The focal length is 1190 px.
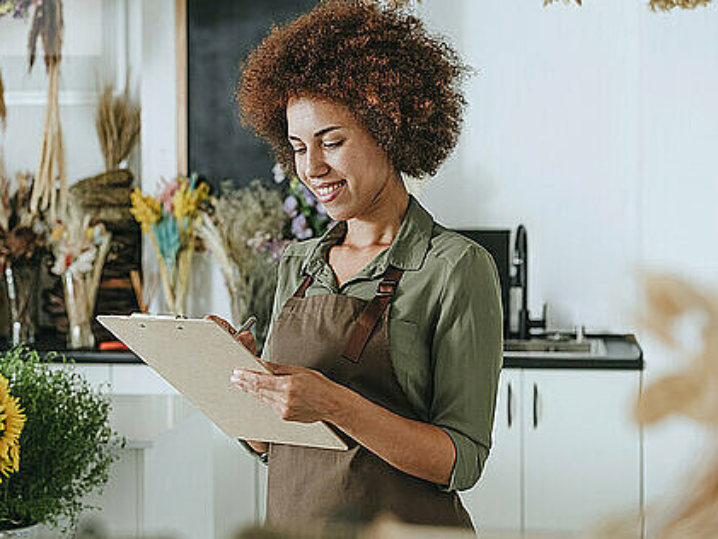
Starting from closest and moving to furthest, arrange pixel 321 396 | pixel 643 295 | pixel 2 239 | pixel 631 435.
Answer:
pixel 643 295 < pixel 321 396 < pixel 631 435 < pixel 2 239

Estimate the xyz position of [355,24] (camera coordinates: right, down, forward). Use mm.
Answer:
(-6, -402, 1952)

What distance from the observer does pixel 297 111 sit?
189 cm

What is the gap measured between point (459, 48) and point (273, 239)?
3.55 feet

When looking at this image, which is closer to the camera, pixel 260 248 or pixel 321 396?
pixel 321 396

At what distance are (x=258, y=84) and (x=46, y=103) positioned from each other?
3.02 metres

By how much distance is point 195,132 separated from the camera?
182 inches

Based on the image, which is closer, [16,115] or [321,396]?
[321,396]

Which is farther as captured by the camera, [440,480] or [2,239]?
[2,239]

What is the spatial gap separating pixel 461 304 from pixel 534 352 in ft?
7.95

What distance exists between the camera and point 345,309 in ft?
6.19

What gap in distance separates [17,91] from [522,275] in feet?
7.16

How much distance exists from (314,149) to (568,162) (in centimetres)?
291

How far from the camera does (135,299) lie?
4732mm

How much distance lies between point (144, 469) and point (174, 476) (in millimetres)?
368

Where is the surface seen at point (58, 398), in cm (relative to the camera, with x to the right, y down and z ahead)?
(-52, 22, 205)

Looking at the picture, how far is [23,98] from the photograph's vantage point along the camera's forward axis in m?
4.85

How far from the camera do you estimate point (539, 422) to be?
3.99 metres

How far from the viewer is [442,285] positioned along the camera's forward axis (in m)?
1.81

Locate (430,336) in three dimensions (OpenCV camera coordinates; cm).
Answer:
(11, 10, 183)

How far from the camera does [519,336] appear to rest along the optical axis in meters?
4.36

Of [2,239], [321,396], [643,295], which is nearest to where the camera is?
[643,295]

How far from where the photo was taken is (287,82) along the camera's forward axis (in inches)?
76.6
